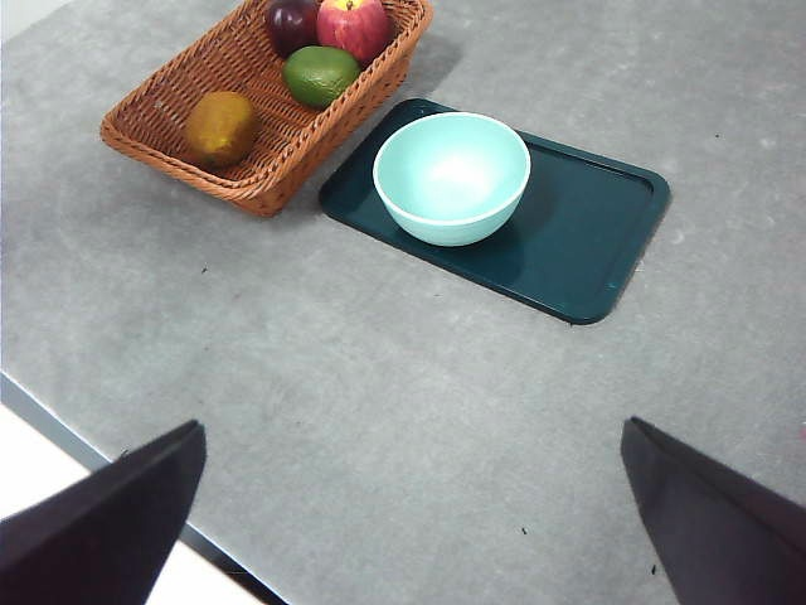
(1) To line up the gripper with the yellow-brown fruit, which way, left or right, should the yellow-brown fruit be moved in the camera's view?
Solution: Right.
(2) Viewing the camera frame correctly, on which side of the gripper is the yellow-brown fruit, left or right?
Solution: Left.
